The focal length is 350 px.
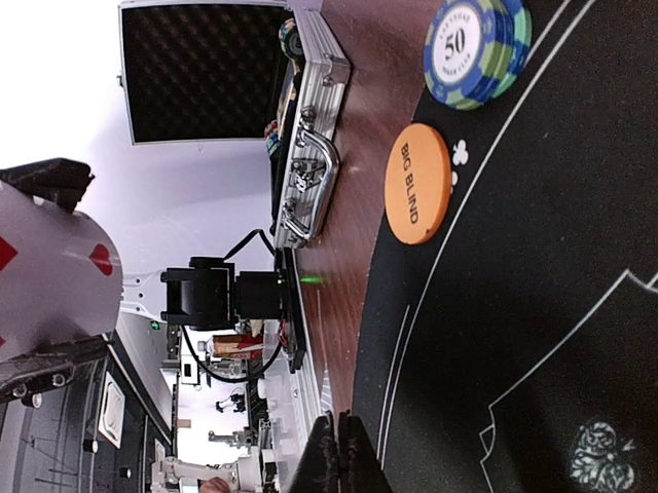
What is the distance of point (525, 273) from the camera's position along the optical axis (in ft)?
0.27

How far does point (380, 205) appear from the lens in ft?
0.60

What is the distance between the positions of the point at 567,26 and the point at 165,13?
16.59 inches

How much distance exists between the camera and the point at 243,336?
0.90 m

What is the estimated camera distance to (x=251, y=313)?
41.5 cm

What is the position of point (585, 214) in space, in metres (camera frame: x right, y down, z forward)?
(0.055, -0.007, 0.063)

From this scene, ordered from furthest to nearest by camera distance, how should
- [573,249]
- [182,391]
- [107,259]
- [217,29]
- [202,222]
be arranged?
[182,391] → [202,222] → [217,29] → [107,259] → [573,249]

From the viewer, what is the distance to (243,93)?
0.43 meters

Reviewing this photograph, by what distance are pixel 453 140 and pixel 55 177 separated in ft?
0.45

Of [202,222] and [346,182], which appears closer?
[346,182]

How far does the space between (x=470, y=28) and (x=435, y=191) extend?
57mm

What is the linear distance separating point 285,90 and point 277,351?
350mm

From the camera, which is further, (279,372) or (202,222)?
(202,222)

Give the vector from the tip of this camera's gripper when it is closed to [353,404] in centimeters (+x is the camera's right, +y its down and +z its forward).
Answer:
(1.0, 4.7, 11.3)

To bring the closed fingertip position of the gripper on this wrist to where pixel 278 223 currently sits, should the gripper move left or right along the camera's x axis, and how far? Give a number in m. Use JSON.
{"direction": "left", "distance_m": 0.056}

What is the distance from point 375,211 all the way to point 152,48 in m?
0.37

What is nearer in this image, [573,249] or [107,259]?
[573,249]

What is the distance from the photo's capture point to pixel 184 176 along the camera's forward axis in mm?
536

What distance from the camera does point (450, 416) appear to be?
10.8 centimetres

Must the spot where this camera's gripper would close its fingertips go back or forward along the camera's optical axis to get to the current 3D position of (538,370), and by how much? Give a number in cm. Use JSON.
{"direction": "back", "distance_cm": 1.8}

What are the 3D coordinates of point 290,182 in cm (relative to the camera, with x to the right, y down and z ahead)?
(-3.7, -5.2, 29.3)

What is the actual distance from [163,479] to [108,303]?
116.9 cm

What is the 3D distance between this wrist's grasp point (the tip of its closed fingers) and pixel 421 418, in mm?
51

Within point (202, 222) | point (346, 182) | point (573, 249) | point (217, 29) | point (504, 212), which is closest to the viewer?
point (573, 249)

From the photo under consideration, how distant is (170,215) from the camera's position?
22.89 inches

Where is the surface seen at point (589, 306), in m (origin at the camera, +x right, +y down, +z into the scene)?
(0.055, 0.014, 0.061)

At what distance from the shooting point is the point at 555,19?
0.06m
